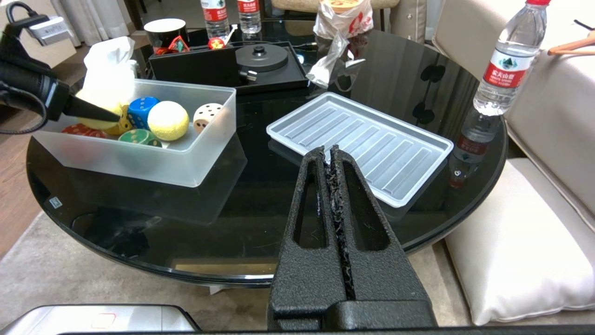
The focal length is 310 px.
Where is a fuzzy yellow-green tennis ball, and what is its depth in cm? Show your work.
Position in the image: (168, 120)
Edge pixels: (153, 106), (183, 135)
Size in the image = sqrt((183 - 153)^2 + (135 - 106)^2) = 42 px
Real size: about 6.5 cm
Distance from the camera = focal length * real size / size in the image = 310 * 6.5 / 42 = 48.0 cm
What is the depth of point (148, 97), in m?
0.518
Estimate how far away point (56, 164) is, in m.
0.474
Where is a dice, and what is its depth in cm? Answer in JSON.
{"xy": [139, 107], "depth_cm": 50.3}
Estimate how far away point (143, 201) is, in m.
0.417
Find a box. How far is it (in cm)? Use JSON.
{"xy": [176, 164], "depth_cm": 39.6}
